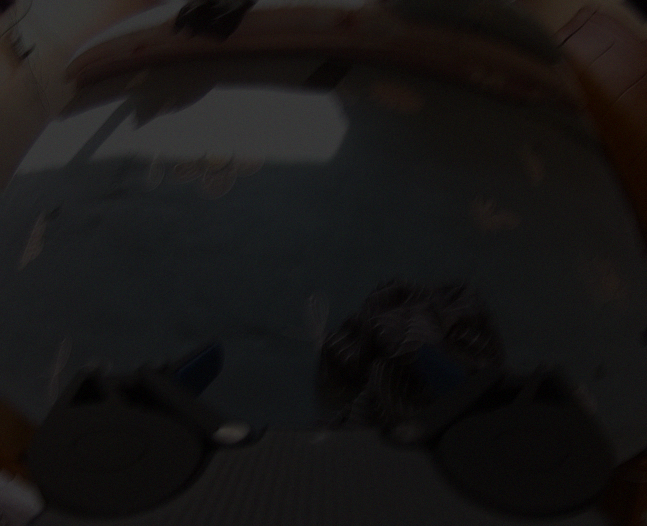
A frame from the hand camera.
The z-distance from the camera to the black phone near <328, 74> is 67.3 cm.
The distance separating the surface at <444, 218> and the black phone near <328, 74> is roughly 50.5 cm.
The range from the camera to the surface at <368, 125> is 58.6 cm.
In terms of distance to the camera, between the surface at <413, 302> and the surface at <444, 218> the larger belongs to the surface at <444, 218>.
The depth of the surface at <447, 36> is 60.6 cm.
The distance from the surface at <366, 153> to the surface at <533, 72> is 74.5 cm.
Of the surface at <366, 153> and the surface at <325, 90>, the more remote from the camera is the surface at <325, 90>.
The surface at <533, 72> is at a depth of 62.4 cm.
